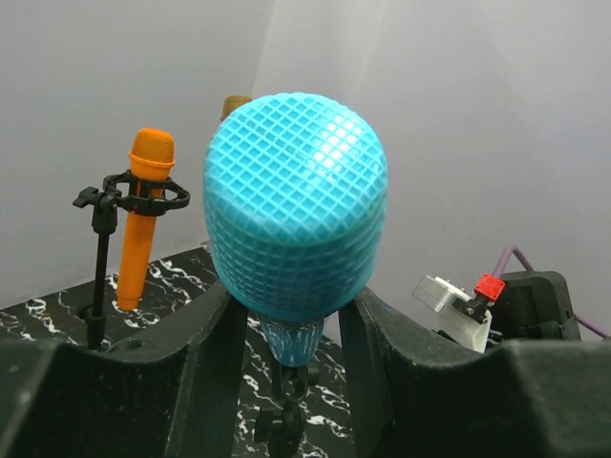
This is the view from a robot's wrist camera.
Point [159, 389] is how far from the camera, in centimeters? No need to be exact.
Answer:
5 centimeters
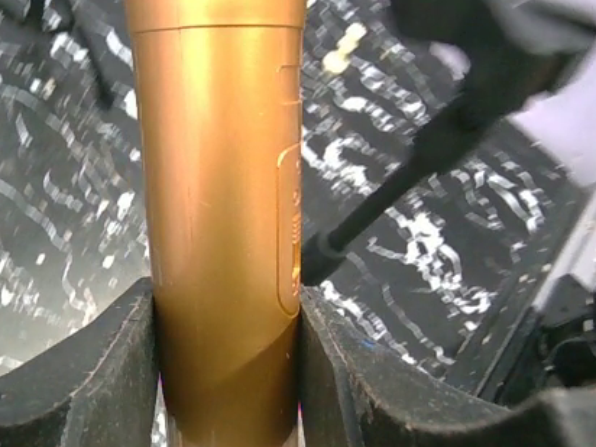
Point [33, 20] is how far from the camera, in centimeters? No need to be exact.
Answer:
46 centimeters
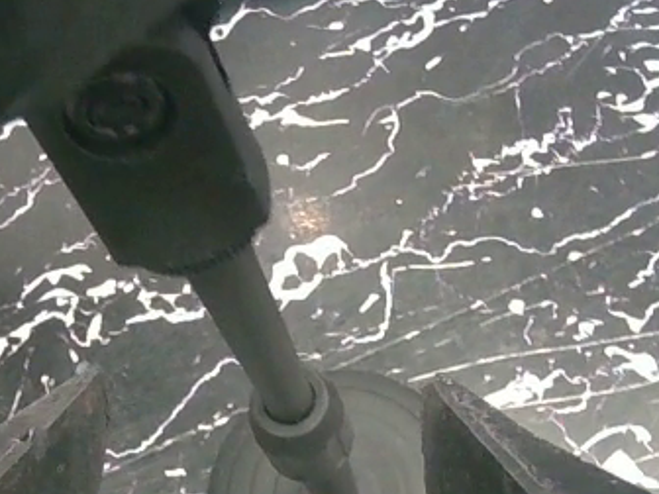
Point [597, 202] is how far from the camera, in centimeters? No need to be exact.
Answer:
37 centimeters
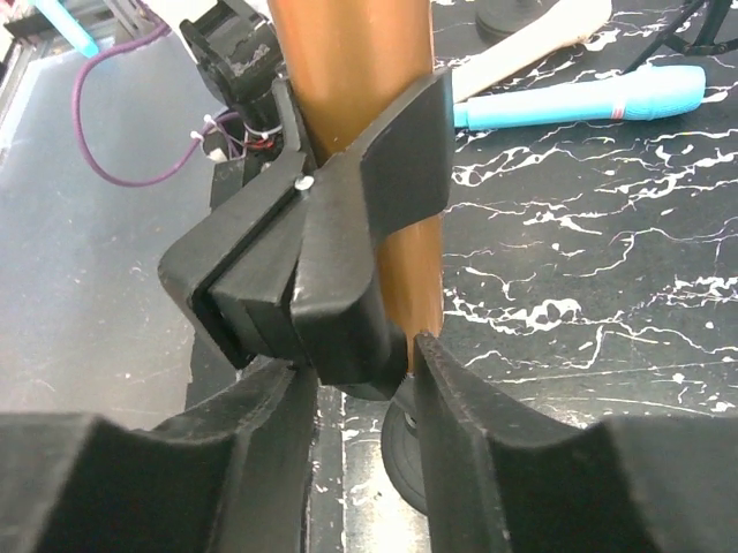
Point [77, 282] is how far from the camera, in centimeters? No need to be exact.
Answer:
53 centimeters
